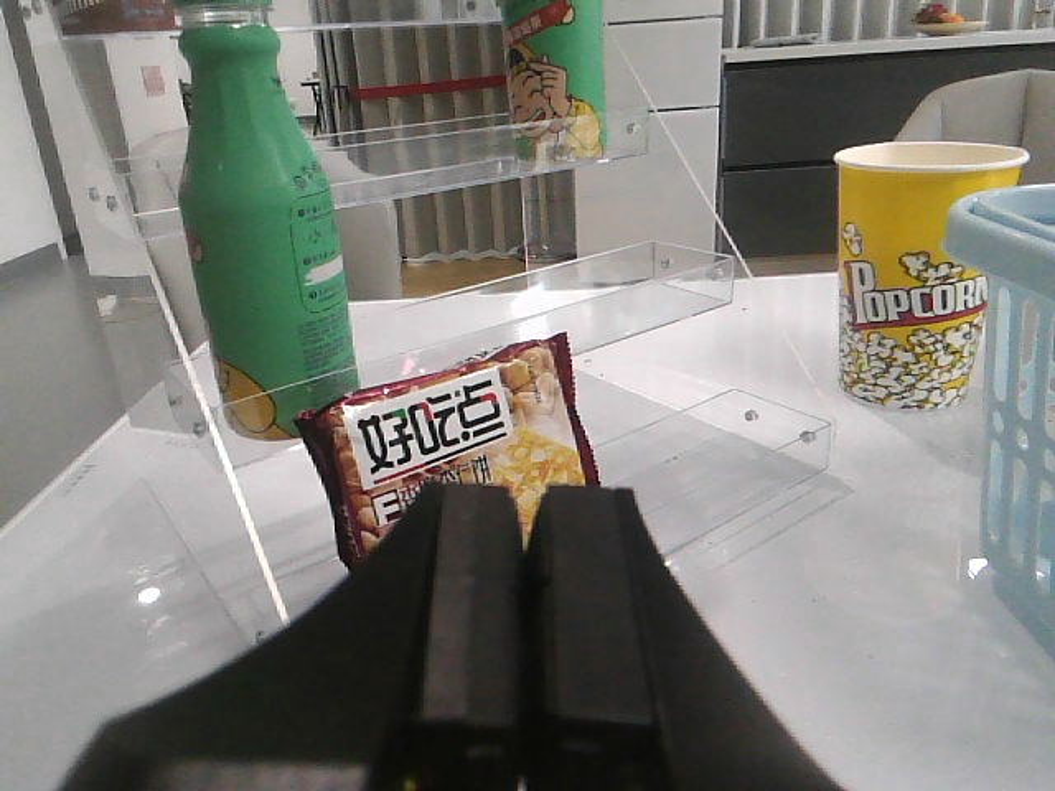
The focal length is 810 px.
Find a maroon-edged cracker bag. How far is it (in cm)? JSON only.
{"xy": [454, 437], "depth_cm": 37.0}
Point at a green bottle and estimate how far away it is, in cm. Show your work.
Pixel: (264, 233)
Edges: (185, 228), (331, 198)
Span in pixels = √((331 - 185)² + (228 - 198)²) = 149 px
Actual span ≈ 6.4 cm
Distance = focal length · actual span / span in pixels = 810 · 6.4 / 149 = 34.8 cm
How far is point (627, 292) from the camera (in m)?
0.49
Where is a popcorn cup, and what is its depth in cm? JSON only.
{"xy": [915, 271], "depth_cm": 54.2}
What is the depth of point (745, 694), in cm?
7.4
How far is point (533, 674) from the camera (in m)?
0.08
